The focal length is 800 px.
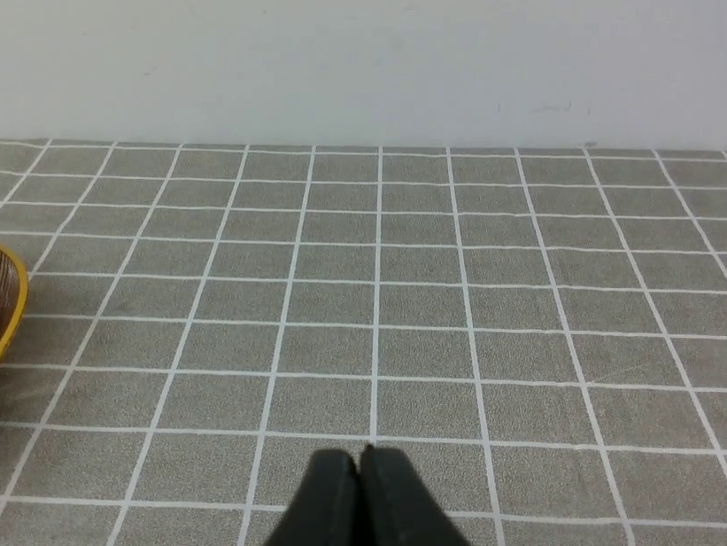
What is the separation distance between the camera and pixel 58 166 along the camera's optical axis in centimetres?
57.5

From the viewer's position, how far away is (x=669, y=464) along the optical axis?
0.348m

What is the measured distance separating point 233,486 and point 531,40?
1.250ft

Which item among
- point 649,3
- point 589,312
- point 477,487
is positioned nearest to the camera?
point 477,487

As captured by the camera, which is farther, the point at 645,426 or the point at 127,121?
the point at 127,121

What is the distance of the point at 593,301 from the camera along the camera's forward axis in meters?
0.447

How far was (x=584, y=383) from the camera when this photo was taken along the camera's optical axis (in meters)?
0.391

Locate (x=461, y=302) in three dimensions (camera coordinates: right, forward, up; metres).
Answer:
(0.054, 0.443, -0.016)

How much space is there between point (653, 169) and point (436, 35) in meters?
0.179

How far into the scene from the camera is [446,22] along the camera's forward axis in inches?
21.96

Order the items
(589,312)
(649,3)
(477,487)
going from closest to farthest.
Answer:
(477,487) < (589,312) < (649,3)

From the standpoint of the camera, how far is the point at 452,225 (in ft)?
1.677

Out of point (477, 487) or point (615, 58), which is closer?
point (477, 487)

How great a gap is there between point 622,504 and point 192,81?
16.43 inches

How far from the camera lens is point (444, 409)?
1.221ft

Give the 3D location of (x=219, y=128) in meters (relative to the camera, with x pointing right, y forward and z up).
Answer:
(-0.109, 0.609, 0.110)

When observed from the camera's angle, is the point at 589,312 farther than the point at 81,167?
No

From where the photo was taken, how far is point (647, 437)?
36.1 cm

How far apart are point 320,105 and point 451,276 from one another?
199 millimetres

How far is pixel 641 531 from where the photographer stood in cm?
31.8

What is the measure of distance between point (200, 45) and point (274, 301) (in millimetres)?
229

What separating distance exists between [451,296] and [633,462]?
13.8 centimetres

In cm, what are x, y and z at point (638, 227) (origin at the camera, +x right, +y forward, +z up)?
(17.2, 51.2, 2.8)
